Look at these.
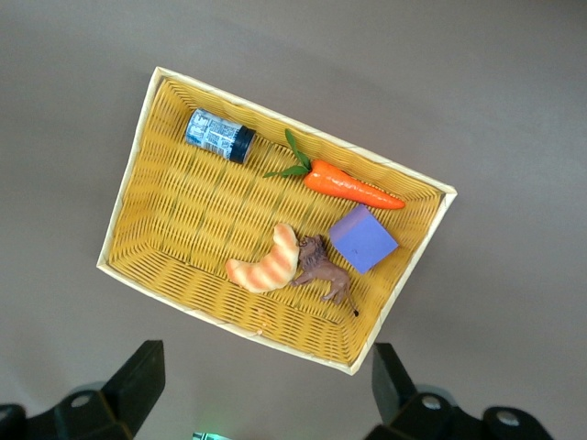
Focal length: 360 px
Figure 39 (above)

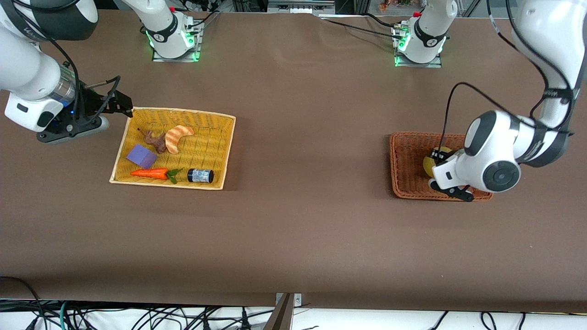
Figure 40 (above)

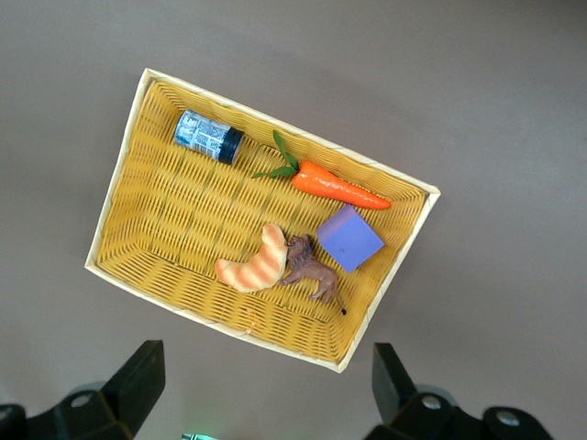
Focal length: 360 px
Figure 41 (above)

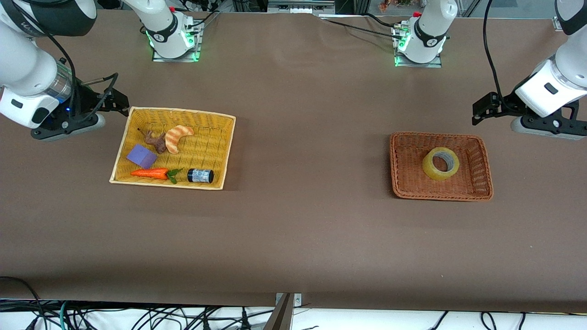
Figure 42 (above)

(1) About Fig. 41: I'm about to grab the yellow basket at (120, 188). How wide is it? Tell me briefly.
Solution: Roughly 38.0 cm.
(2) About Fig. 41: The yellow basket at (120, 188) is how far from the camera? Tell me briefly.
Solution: The depth is 45.8 cm.
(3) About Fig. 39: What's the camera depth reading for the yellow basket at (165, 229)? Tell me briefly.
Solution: Roughly 52.4 cm.
